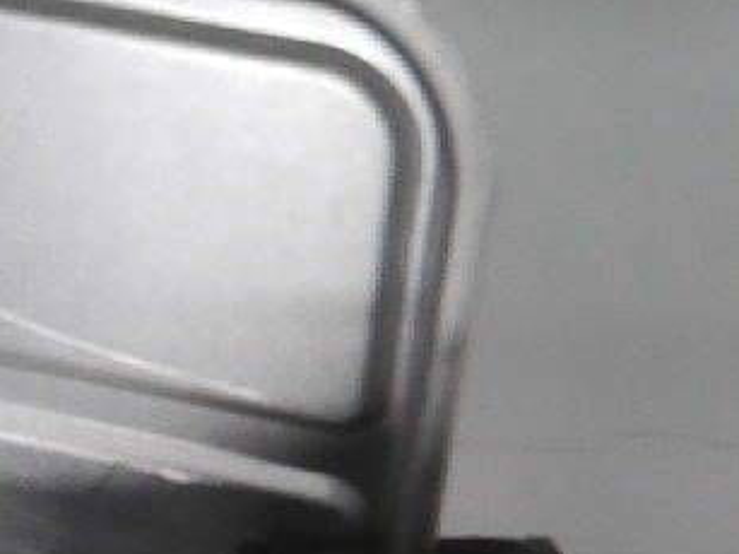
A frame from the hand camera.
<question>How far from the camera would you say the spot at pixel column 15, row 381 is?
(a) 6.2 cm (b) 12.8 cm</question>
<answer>(b)</answer>
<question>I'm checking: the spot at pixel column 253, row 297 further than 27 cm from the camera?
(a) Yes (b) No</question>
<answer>(b)</answer>
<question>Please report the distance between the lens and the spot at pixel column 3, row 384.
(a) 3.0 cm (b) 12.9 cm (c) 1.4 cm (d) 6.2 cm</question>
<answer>(b)</answer>
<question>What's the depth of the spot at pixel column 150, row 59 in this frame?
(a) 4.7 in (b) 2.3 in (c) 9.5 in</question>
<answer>(a)</answer>
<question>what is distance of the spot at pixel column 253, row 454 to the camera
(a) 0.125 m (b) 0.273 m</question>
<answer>(a)</answer>
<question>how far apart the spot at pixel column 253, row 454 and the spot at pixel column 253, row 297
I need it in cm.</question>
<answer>1.7 cm.</answer>
